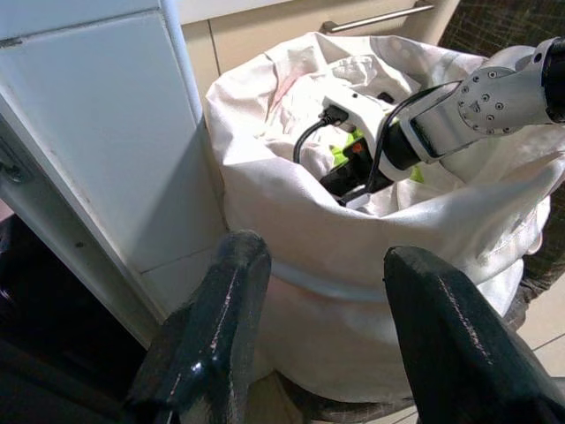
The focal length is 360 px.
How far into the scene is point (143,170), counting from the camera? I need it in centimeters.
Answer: Around 32.4 cm
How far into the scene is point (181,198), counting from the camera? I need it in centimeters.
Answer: Around 36.9 cm
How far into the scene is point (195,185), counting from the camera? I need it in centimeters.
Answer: Around 36.6 cm
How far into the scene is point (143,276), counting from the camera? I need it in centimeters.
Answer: Around 42.4 cm
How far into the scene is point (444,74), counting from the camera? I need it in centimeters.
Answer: Around 46.3 cm
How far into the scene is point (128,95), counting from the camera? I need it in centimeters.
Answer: Around 26.9 cm
